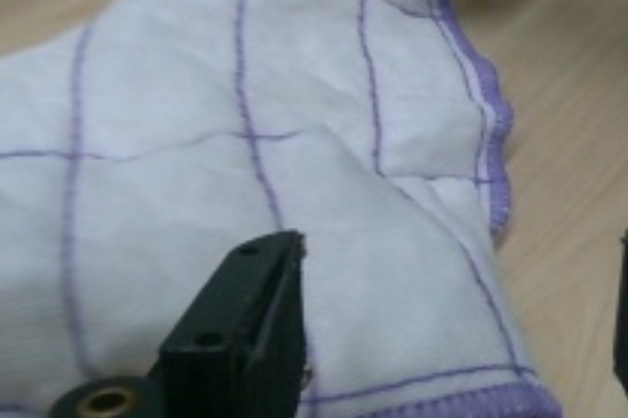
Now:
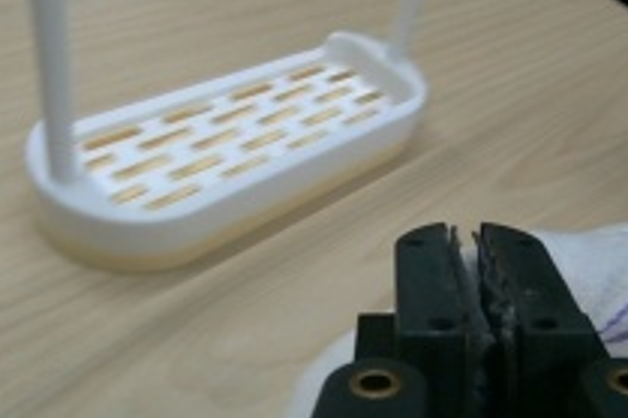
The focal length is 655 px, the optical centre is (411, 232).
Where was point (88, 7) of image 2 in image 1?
out of view
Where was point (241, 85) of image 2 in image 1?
out of view
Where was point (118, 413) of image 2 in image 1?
out of view
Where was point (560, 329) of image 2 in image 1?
on the gripper
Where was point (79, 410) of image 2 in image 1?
out of view
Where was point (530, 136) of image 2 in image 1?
out of view
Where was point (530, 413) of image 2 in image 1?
on the gripper
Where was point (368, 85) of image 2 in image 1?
out of view
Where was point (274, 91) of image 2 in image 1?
out of view
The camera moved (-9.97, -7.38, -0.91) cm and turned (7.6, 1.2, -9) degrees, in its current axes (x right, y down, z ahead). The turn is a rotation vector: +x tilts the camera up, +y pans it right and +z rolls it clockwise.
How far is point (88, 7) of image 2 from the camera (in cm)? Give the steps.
In image 1: out of view, so can't triangulate
Estimated depth ~ 30.3 cm
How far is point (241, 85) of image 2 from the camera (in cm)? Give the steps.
In image 1: out of view, so can't triangulate
Estimated depth ~ 27.3 cm
